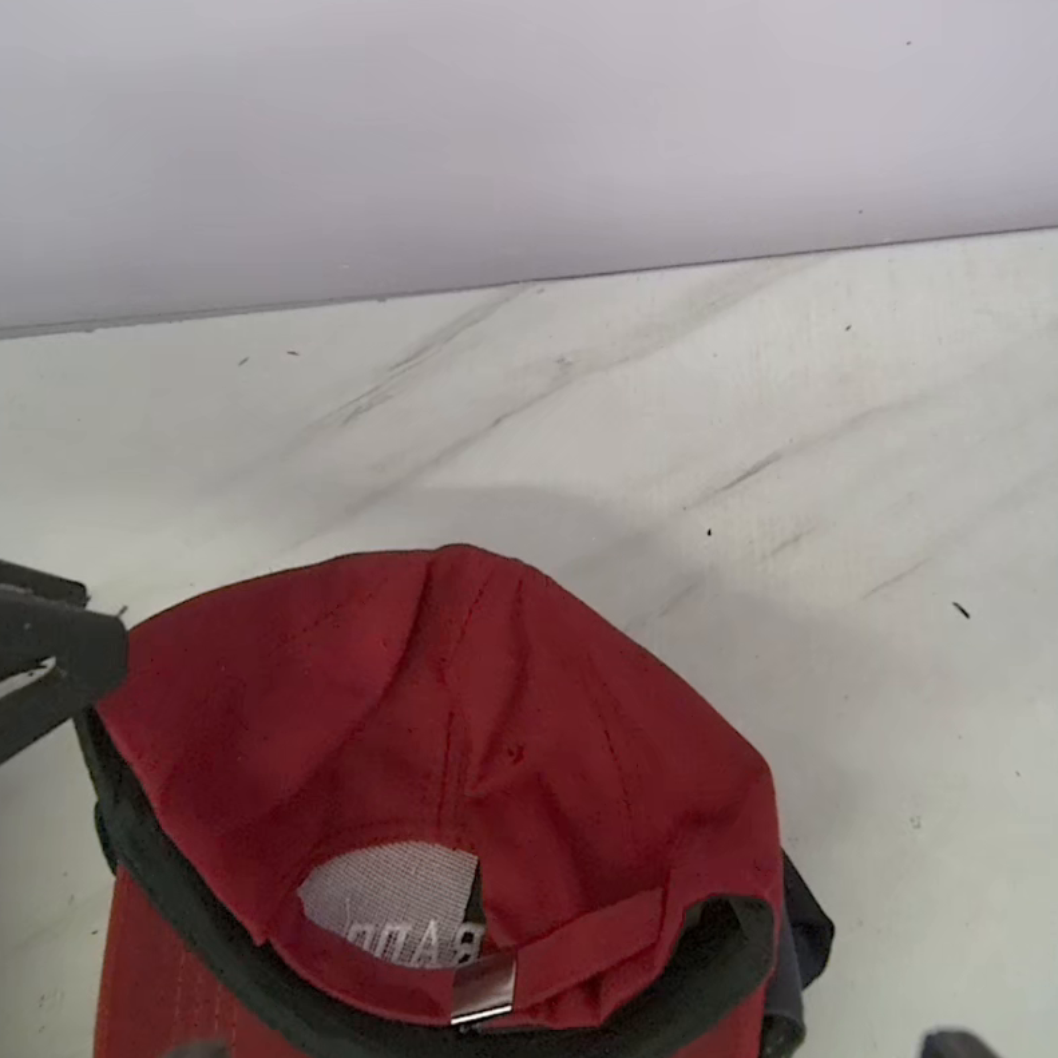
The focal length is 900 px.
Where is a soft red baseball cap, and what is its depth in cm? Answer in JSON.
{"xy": [440, 821], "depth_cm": 31.3}
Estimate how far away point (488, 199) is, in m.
0.442
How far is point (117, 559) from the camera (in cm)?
42.4
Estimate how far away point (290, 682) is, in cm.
28.3
